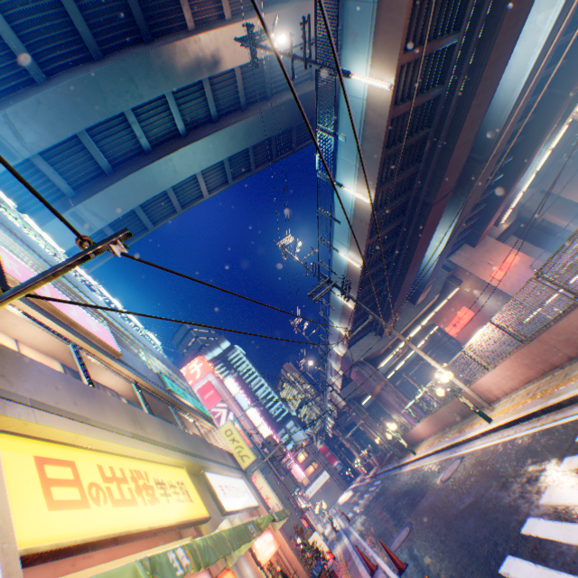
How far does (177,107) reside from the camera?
19719 millimetres

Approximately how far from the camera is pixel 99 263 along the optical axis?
22.9 metres

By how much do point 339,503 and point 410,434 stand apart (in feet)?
114

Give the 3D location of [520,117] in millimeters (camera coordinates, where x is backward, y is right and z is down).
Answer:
(-22484, 18023, -13315)

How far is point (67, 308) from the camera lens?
696 cm

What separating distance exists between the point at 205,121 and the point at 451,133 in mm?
17076

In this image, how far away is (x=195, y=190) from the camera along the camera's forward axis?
2491 cm

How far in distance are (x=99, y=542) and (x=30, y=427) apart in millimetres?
1653

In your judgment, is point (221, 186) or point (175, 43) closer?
point (175, 43)

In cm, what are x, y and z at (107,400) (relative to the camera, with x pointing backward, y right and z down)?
(-590, -372, 228)

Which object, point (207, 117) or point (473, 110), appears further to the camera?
point (207, 117)

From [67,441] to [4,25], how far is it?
19.5 meters

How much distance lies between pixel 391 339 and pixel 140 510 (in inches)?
1083

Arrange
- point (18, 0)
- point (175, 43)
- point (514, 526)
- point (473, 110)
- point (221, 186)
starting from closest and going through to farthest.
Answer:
point (514, 526) < point (473, 110) < point (18, 0) < point (175, 43) < point (221, 186)

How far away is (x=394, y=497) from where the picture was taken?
53.1ft

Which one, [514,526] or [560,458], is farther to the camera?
[560,458]

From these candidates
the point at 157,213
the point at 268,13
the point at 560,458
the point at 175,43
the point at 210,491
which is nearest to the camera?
the point at 560,458

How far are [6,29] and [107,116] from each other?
183 inches

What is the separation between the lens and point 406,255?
19.6 metres

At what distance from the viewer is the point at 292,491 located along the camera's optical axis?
23672mm

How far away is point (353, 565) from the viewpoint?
11.6 meters

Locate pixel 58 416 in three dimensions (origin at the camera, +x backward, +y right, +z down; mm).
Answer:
(-4133, -3300, 1827)

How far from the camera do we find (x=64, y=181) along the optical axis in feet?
59.1
